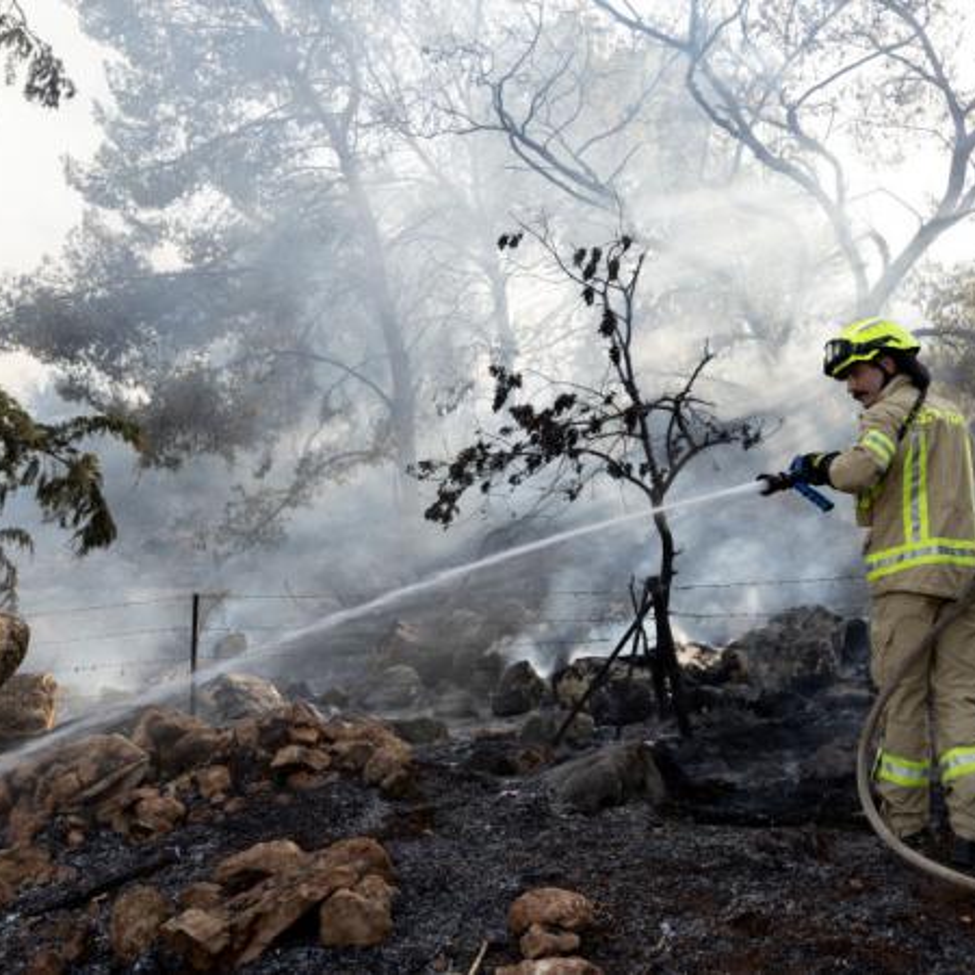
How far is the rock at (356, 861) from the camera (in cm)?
371.9
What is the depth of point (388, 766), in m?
4.88
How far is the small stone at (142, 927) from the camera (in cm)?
337.1
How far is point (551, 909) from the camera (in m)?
3.24
